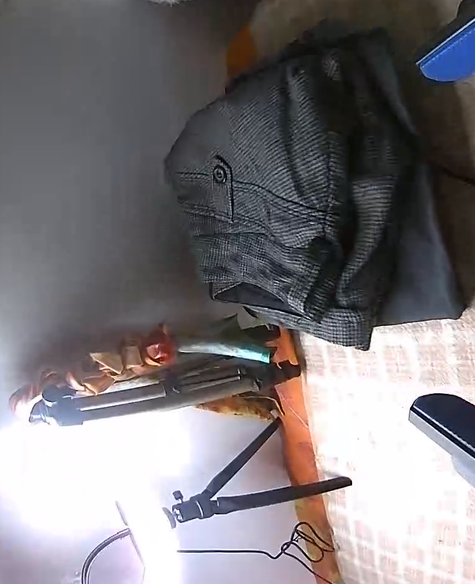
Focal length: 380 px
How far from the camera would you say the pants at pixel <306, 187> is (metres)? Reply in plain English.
Depth: 0.287 m.
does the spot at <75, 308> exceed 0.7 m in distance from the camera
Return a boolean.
False
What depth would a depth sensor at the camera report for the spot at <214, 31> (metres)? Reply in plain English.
About 0.521 m.
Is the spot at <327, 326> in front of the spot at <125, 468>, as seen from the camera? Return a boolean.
True
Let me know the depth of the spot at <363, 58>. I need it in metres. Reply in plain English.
About 0.268 m from the camera.
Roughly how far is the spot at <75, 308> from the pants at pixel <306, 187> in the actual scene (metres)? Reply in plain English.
~0.289 m
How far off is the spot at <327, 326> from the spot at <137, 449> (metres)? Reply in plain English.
It's about 0.259 m.
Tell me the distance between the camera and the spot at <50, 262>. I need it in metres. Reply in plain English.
Maybe 0.395 m.
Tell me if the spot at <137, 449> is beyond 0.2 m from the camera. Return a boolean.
True
